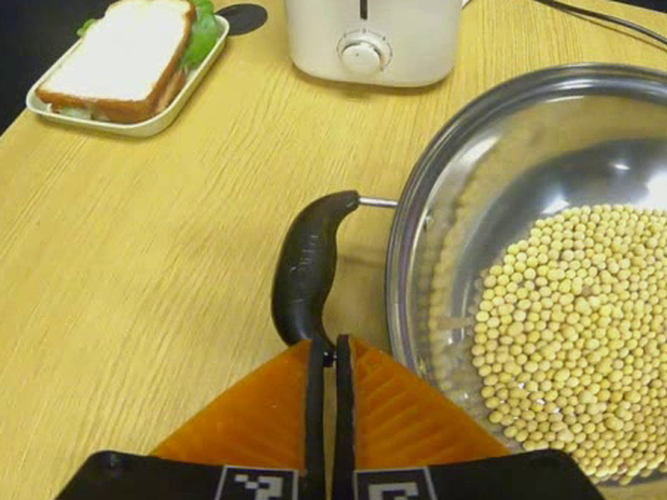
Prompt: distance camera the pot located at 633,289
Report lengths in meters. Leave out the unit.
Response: 0.224

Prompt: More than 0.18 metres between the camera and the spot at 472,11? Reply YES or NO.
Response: YES

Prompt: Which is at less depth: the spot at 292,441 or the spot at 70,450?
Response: spot at 292,441

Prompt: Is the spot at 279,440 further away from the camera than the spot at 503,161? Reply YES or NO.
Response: NO

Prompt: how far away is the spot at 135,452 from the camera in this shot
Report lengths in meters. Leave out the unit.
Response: 0.194

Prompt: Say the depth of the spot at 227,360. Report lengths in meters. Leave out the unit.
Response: 0.220

